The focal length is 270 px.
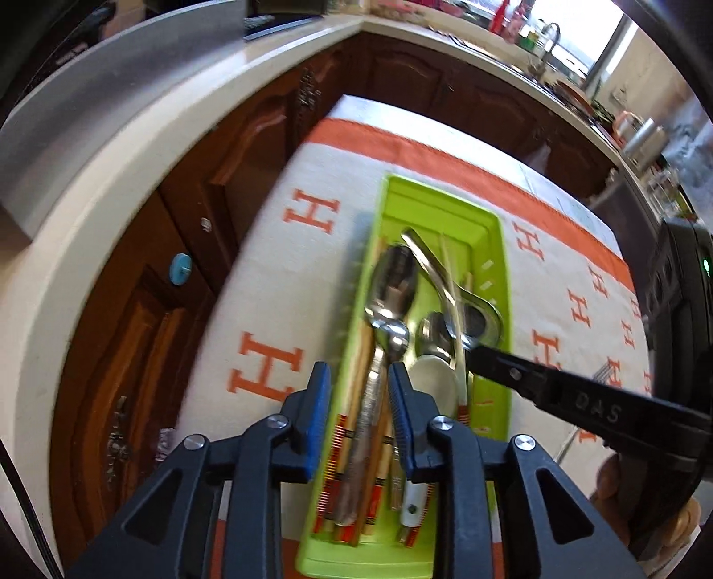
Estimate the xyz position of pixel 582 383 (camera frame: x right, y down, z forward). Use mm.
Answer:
(83, 29, 71)

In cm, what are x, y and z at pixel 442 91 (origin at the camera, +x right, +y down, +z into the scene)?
(28.2, -67.8, 65.5)

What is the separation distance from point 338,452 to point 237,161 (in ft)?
1.194

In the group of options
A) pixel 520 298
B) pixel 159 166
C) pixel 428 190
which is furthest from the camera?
pixel 520 298

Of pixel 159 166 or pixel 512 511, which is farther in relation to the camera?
pixel 159 166

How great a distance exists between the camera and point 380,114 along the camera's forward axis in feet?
1.168

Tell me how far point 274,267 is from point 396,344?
111 millimetres

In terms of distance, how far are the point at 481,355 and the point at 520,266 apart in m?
0.182

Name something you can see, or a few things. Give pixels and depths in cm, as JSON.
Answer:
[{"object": "small metal spoon", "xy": [393, 340], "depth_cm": 18.7}, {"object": "lime-green utensil tray", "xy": [500, 250], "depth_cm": 21.2}]

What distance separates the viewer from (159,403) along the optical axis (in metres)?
0.258

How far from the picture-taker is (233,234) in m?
0.380

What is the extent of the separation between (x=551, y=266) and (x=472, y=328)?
0.647 ft

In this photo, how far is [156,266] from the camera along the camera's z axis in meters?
0.219

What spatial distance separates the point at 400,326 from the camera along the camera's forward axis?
7.51 inches

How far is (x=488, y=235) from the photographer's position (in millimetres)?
235

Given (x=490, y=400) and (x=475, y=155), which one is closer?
(x=490, y=400)

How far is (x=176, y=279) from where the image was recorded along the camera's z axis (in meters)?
0.258

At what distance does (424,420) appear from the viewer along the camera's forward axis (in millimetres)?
81
